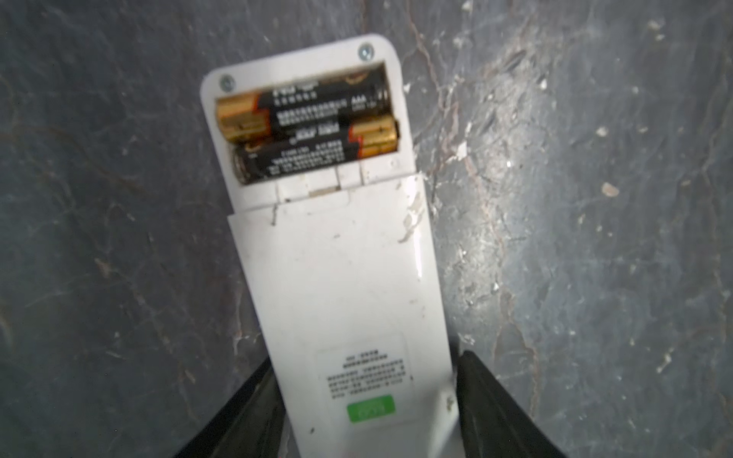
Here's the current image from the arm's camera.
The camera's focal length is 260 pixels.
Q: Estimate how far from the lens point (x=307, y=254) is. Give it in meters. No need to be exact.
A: 0.07 m
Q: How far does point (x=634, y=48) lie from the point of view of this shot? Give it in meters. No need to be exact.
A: 0.08 m
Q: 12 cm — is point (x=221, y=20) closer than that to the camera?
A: yep
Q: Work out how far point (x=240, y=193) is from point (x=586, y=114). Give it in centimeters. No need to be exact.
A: 11 cm
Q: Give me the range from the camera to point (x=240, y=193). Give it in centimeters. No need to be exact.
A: 7 cm
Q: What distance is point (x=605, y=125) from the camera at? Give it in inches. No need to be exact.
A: 3 in
